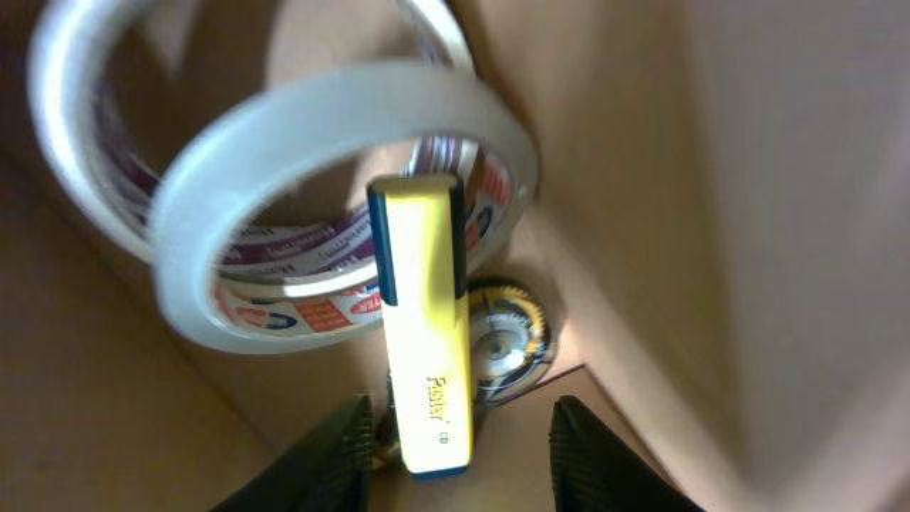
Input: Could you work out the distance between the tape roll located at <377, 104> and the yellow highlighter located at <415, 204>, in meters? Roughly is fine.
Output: ~0.03 meters
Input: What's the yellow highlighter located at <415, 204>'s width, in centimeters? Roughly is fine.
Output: That'd be about 2 centimeters.
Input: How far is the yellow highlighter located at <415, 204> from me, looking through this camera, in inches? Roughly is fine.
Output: Roughly 4 inches.
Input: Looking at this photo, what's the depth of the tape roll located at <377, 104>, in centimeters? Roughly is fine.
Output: Close to 8 centimeters.
